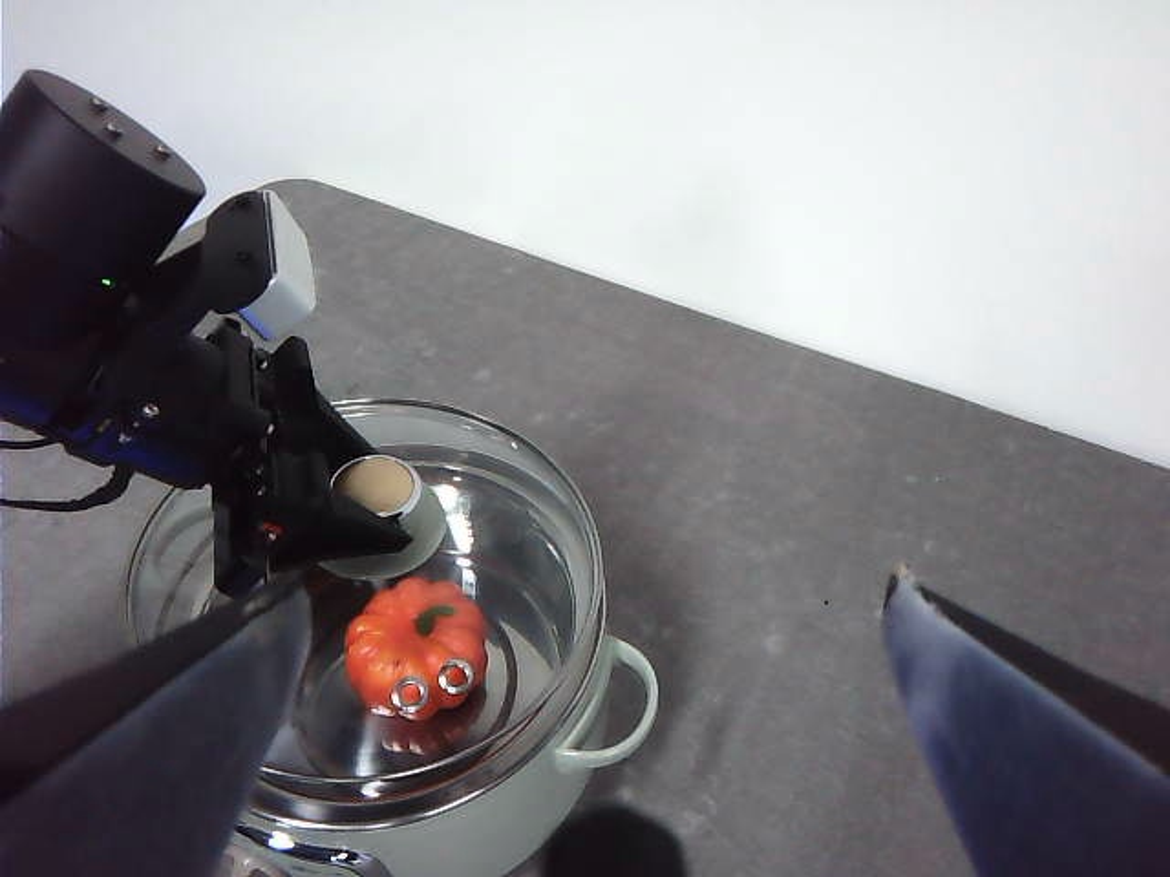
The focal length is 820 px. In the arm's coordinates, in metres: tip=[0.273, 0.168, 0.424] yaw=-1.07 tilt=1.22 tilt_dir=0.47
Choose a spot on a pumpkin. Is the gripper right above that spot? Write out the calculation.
Pumpkin: pixel (415, 645)
Where the gripper would land: below the picture
Error right in the picture ~ -0.076 m
Error up in the picture ~ 0.178 m
Picture right, in the arm's axes = (cos(yaw), sin(yaw)) = (cos(-1.07), sin(-1.07)) = (0.480, -0.877)
Picture up, in the arm's axes = (-sin(yaw), cos(yaw)) = (0.877, 0.480)
Move = error right * picture right + error up * picture up = -0.076 * (0.480, -0.877) + 0.178 * (0.877, 0.480) = (0.120, 0.152) m
New position = tip + move = (0.273, 0.168) + (0.120, 0.152) = (0.393, 0.320) m
Distance to move = sqrt(0.120**2 + 0.152**2) = 0.194 m
Lined up (within 0.02 m)? 0.194 >= 0.02, so no
